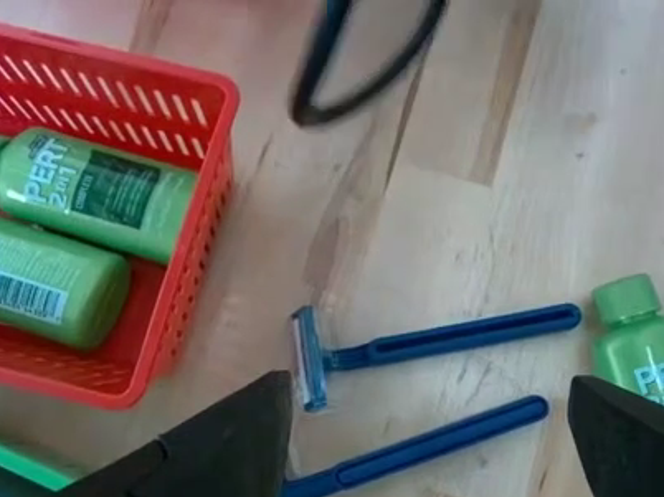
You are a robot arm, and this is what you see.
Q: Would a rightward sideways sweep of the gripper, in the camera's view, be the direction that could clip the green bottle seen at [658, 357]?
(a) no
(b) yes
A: b
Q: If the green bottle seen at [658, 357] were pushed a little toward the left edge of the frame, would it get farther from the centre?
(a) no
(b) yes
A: a
